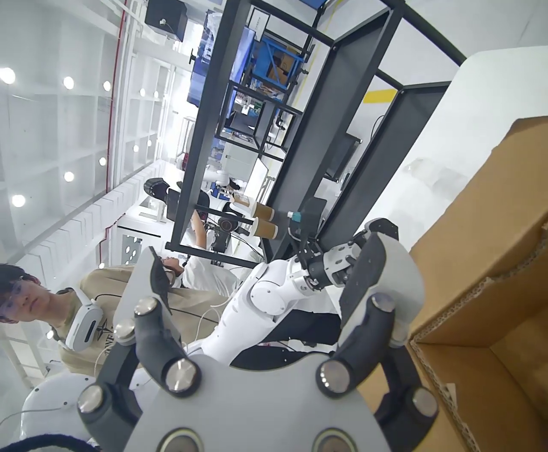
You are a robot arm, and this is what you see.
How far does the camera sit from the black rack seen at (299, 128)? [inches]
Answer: Around 28.9 inches
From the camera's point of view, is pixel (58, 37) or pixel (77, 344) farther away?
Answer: Pixel (58, 37)
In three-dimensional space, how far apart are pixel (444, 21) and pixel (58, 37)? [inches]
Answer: Around 184.5 inches
